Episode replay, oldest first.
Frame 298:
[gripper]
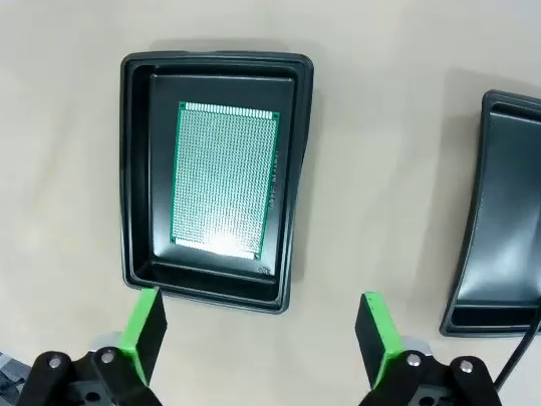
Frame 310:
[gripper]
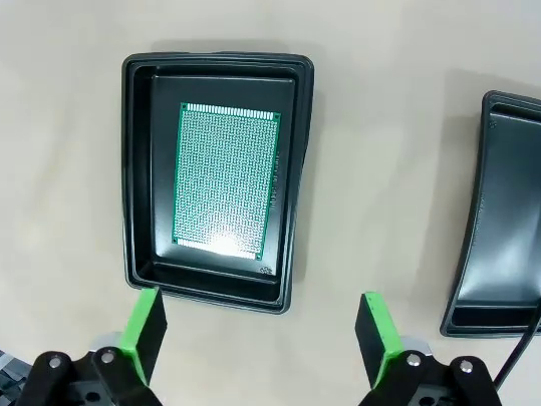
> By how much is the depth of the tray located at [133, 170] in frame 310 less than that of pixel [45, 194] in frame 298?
4.6 cm
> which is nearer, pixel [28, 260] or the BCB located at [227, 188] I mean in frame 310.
the BCB located at [227, 188]
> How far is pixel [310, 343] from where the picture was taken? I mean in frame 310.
about 30.9 cm
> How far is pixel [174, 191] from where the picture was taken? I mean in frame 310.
about 29.1 cm
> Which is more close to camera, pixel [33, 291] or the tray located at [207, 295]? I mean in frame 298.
the tray located at [207, 295]
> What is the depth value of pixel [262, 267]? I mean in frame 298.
about 29.3 cm
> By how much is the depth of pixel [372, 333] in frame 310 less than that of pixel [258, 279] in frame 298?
18.0 cm
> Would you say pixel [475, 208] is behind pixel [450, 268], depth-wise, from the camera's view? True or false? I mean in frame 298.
false
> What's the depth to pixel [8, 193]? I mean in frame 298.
about 32.0 cm
